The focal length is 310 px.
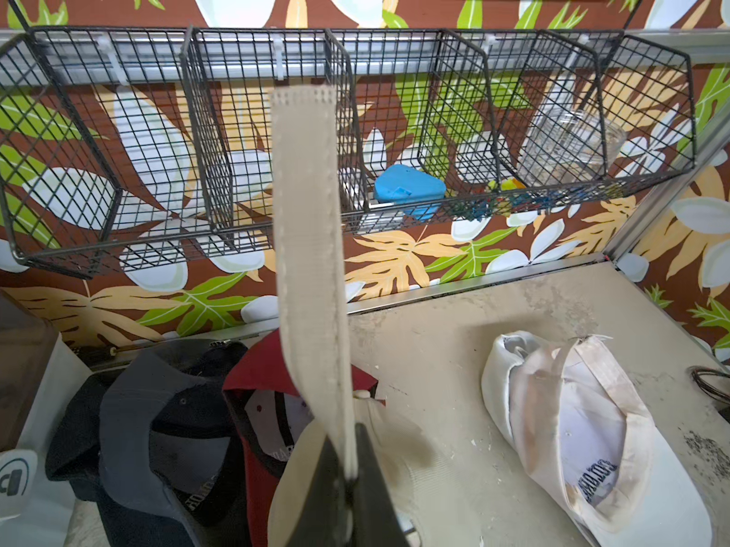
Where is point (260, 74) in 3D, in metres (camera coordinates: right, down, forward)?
(-0.093, -0.164, 0.264)

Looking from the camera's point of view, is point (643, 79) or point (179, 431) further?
point (643, 79)

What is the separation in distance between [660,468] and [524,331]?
0.228m

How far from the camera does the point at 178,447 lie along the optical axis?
36.5 cm

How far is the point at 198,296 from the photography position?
0.471 metres

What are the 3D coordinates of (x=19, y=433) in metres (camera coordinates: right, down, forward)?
(-0.322, 0.140, 0.270)

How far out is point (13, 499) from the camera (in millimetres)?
248

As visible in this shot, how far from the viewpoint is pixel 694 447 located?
0.469 meters

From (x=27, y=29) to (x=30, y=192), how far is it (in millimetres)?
160

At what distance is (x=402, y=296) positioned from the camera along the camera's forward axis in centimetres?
61.3

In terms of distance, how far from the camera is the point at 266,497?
30.1 centimetres

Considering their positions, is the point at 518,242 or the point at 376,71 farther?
the point at 518,242

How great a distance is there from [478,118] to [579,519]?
438mm

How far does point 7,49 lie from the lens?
178 millimetres

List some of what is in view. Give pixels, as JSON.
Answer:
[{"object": "beige strap", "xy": [307, 212]}]

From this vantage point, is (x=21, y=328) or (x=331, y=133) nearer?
(x=331, y=133)

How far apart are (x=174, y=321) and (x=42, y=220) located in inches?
8.56

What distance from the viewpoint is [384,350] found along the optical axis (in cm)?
51.9
